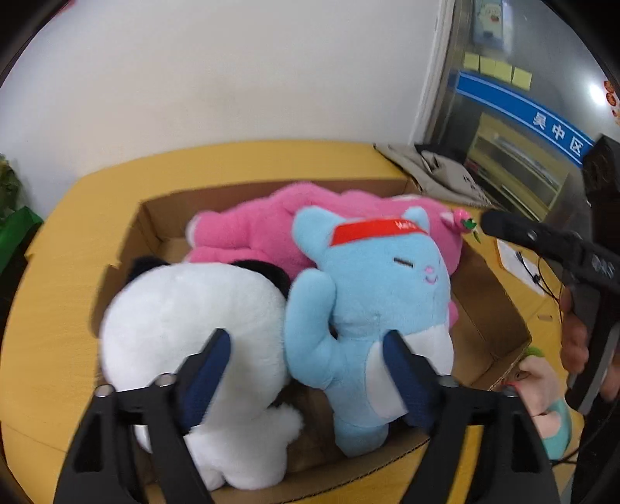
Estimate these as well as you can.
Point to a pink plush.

(264, 237)

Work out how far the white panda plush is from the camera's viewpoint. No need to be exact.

113 mm

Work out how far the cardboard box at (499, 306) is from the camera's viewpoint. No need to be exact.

240 mm

